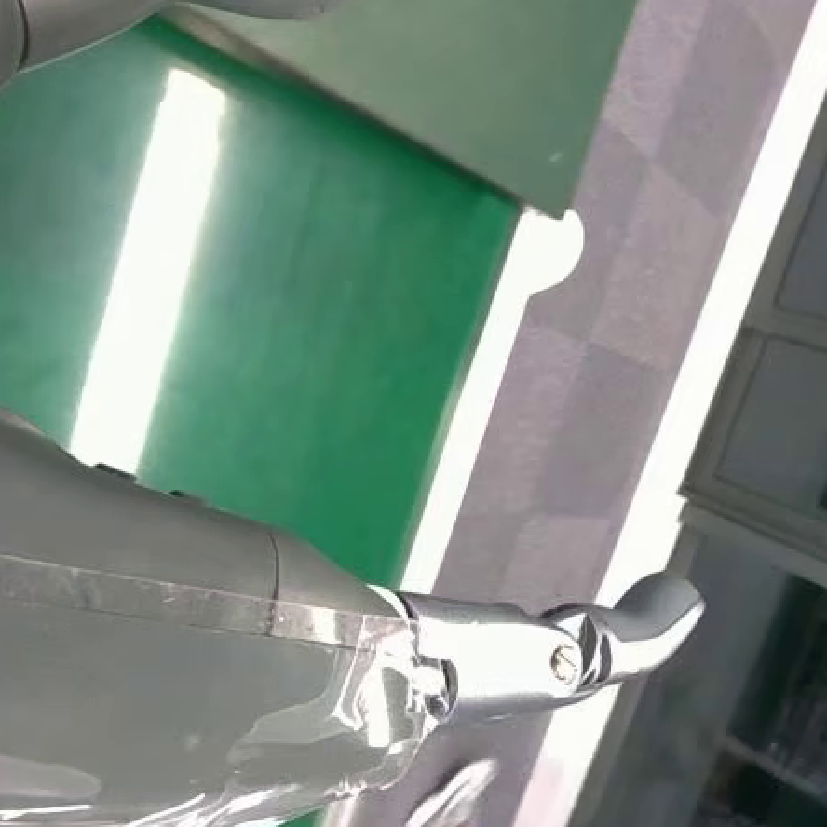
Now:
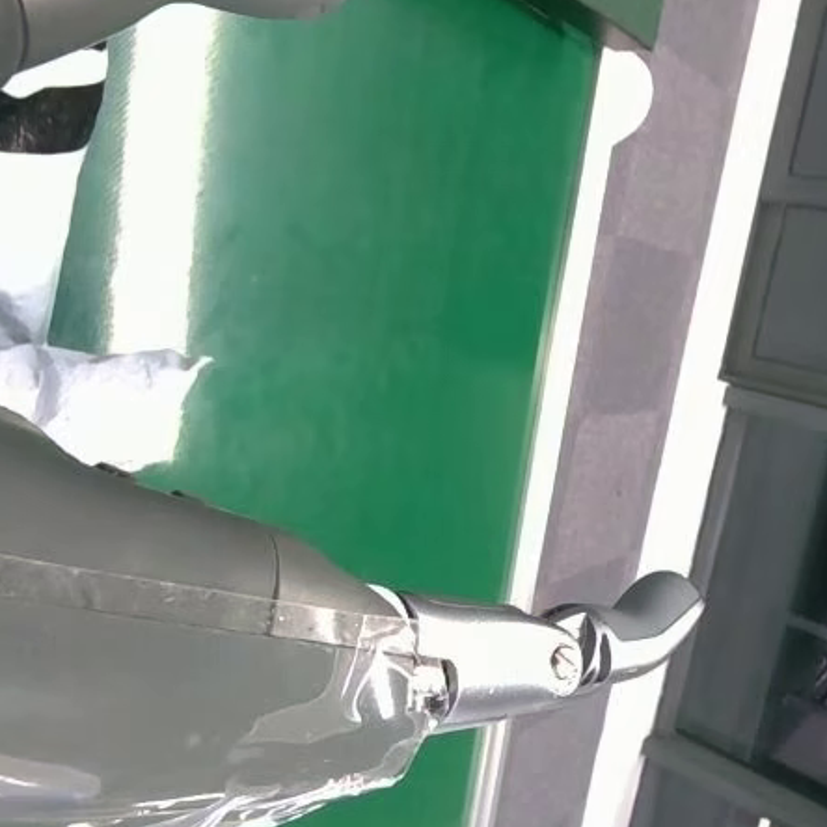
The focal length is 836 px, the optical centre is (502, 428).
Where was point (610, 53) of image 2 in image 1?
[531, 209]
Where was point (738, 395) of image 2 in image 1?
[695, 514]
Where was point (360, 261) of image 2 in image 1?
[208, 399]
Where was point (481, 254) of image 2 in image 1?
[357, 397]
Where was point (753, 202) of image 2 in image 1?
[735, 326]
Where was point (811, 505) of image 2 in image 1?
[751, 636]
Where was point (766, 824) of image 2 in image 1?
out of view
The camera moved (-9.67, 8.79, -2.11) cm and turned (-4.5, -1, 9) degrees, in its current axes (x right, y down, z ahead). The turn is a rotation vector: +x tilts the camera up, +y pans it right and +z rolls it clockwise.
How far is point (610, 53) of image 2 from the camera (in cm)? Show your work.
In image 1: (531, 209)
Lens distortion: small
With the camera's turn undone = (531, 209) rotated by (4.5, 1, -9) degrees = (506, 134)
Shift in x = 506 - 610 = -104 px
Pixels from centre = 506 - 502 = 4 px
Depth = (focal length * move right - pixels from centre * move ahead) / shift = (836 * (-9.67) - 4 * (-2.11)) / (-104) = (-8084.12 - (-8.44)) / (-104) = -8075.68 / (-104) = 77.7 cm
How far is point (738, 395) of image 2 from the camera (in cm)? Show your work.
In image 1: (695, 514)
Lens distortion: small
With the camera's turn undone = (695, 514) rotated by (4.5, 1, -9) degrees = (716, 416)
Shift in x = 716 - 738 = -22 px
Pixels from centre = 716 - 502 = 214 px
Depth = (focal length * move right - pixels from centre * move ahead) / shift = (836 * (-9.67) - 214 * (-2.11)) / (-22) = (-8084.12 - (-451.54)) / (-22) = -7632.58 / (-22) = 346.9 cm
